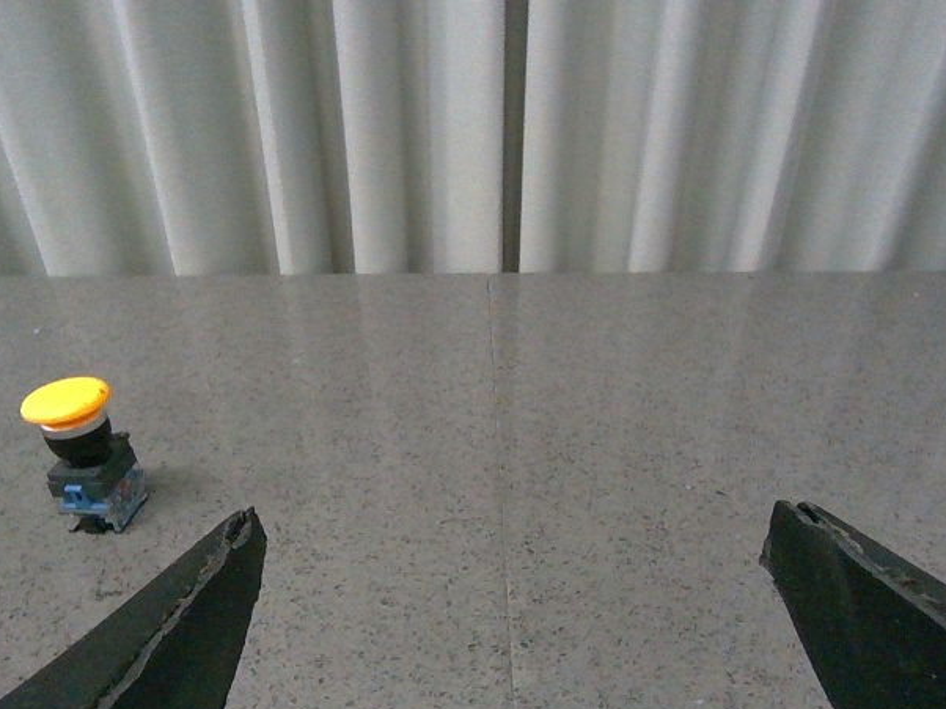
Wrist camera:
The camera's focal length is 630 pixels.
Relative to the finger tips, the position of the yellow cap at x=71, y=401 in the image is higher.
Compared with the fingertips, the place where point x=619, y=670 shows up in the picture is lower.
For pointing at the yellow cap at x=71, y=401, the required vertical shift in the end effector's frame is down.
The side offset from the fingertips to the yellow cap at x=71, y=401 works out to 188 mm left.
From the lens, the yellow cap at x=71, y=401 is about 296 mm away.
